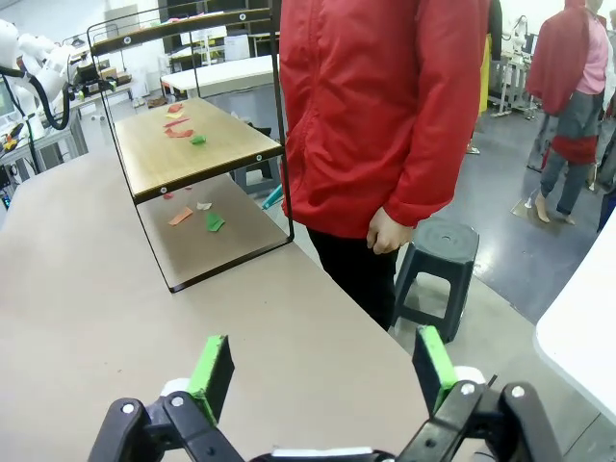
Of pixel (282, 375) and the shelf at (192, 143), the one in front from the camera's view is pixel (282, 375).
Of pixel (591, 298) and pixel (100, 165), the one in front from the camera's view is pixel (591, 298).
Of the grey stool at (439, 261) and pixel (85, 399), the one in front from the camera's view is pixel (85, 399).
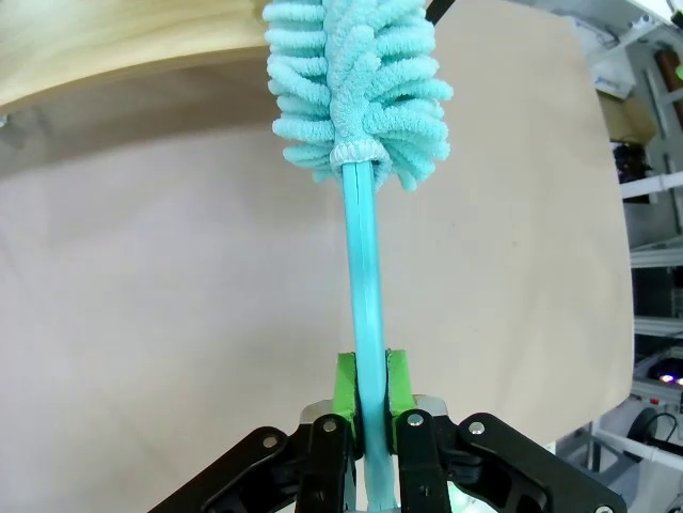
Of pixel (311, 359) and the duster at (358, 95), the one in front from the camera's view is the duster at (358, 95).
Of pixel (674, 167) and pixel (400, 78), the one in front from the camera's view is pixel (400, 78).
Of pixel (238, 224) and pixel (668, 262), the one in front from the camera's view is pixel (238, 224).
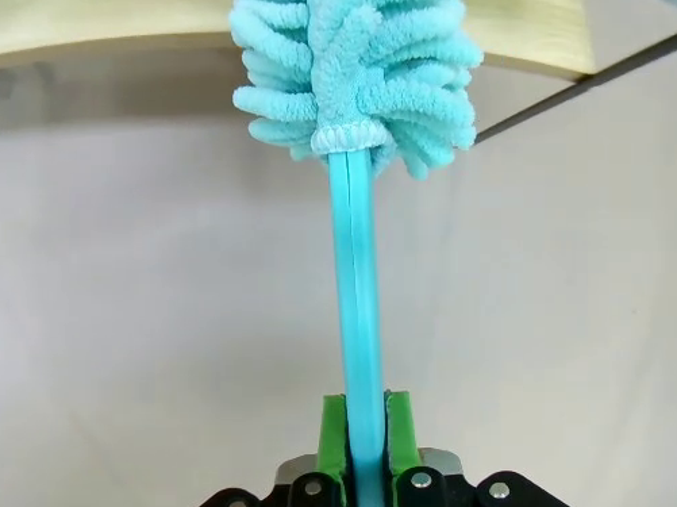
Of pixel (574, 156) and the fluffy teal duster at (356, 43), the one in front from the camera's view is the fluffy teal duster at (356, 43).
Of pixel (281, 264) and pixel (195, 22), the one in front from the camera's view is pixel (195, 22).
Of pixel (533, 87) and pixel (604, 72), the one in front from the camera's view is pixel (604, 72).
